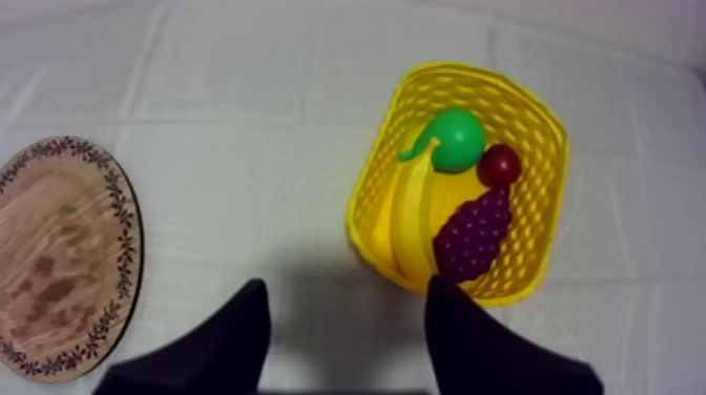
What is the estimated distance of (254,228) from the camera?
409 mm

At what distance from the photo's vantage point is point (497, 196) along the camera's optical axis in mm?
398

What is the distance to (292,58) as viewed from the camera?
469 millimetres

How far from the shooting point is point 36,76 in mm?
441

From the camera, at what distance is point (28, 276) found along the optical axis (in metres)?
0.367

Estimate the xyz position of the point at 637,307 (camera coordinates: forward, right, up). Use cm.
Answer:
(41.5, 34.0, -13.6)

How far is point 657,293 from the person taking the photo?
1.384 ft

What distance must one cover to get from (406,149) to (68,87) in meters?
0.461

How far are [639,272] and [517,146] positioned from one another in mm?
236

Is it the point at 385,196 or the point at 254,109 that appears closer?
the point at 385,196

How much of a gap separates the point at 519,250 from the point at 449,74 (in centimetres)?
18.2

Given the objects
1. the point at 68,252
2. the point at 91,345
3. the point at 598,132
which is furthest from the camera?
the point at 598,132

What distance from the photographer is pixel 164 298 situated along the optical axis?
0.379 metres

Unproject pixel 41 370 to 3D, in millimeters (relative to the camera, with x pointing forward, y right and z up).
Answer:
(329, -370, -197)

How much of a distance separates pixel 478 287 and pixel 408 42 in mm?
308

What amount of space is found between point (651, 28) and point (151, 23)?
29.68 inches

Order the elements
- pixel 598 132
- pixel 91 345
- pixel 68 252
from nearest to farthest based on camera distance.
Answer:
pixel 91 345 → pixel 68 252 → pixel 598 132

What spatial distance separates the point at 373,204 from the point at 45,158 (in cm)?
42.3

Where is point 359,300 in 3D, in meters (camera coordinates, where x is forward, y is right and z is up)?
(0.396, -0.005, -0.101)

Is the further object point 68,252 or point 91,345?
point 68,252

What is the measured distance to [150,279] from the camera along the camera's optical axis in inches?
15.08

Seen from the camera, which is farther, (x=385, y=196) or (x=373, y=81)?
(x=373, y=81)

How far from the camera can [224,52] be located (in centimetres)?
46.6
